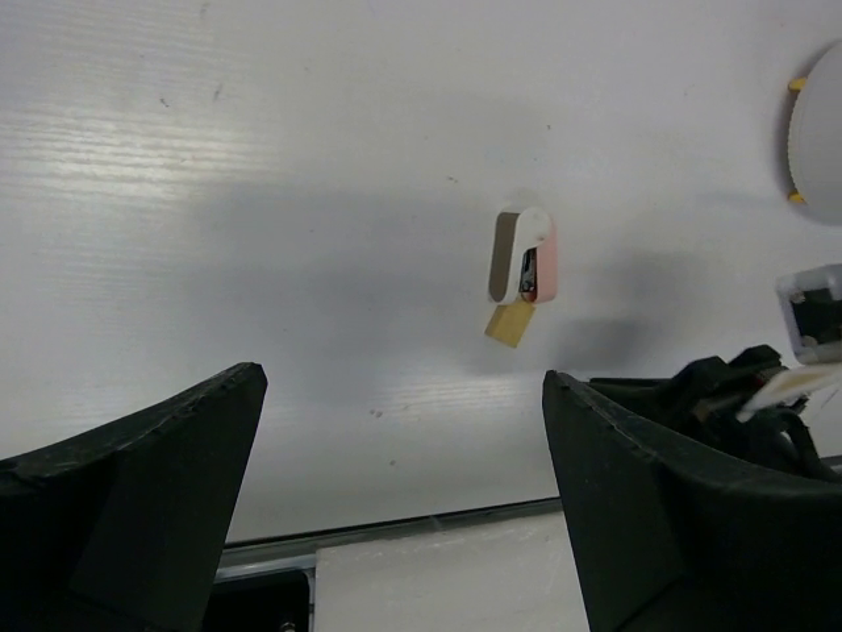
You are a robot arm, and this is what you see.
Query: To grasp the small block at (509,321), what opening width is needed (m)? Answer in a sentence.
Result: The breadth of the small block at (509,321) is about 0.025 m.
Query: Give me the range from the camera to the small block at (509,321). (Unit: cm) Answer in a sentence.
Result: Relative to the camera, the small block at (509,321) sits at a depth of 35.5 cm.
